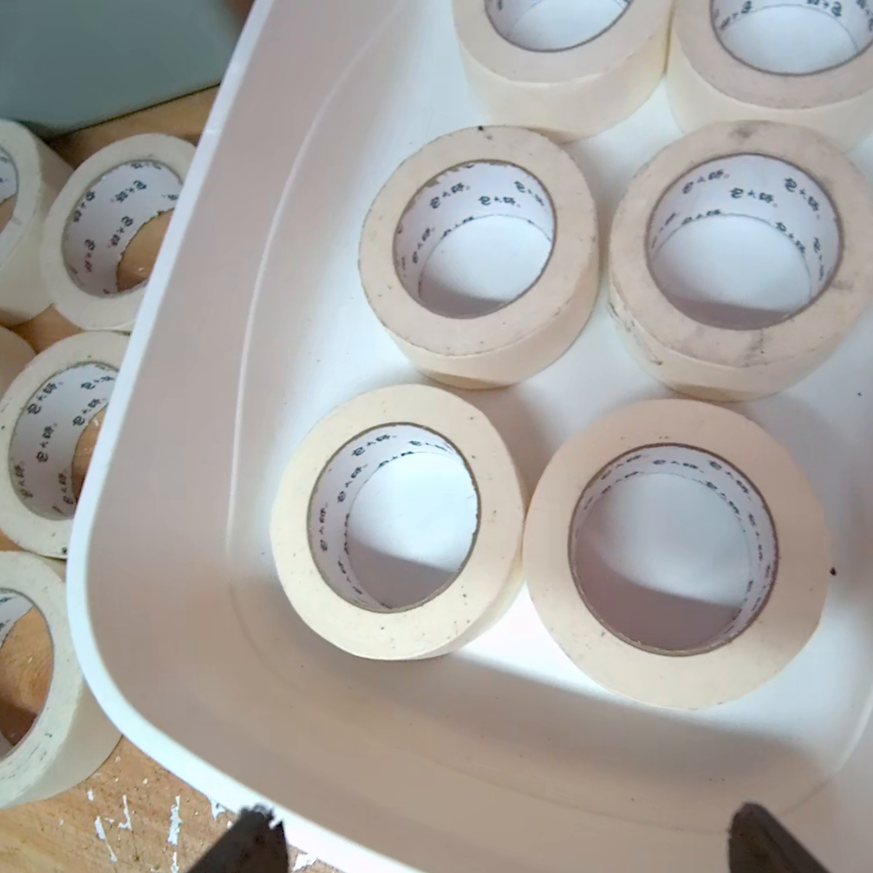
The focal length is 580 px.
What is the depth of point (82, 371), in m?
0.295
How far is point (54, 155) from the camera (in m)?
0.324
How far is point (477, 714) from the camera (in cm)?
24.1
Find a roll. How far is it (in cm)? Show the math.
Location: (492, 171)
Edge pixels: (359, 257), (598, 257)
Size in the image = 598 - 359 = 239 px
True size: about 9.9 cm
Depth = focal length * true size / size in the image = 580 * 9.9 / 239 = 24.0 cm
